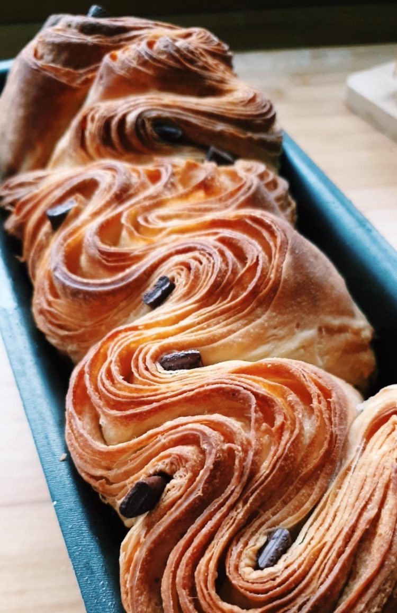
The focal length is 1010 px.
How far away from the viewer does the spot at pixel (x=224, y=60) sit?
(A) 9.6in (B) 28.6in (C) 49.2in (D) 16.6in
D
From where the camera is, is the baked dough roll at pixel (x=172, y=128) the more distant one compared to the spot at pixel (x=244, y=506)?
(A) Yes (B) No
A
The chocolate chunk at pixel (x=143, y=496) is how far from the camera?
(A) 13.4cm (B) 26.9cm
B
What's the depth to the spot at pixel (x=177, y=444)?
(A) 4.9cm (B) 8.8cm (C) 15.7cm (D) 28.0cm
D
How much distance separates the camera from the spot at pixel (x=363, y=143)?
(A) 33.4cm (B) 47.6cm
B
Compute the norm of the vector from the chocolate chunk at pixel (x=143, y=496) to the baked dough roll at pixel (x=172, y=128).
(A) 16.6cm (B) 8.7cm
A
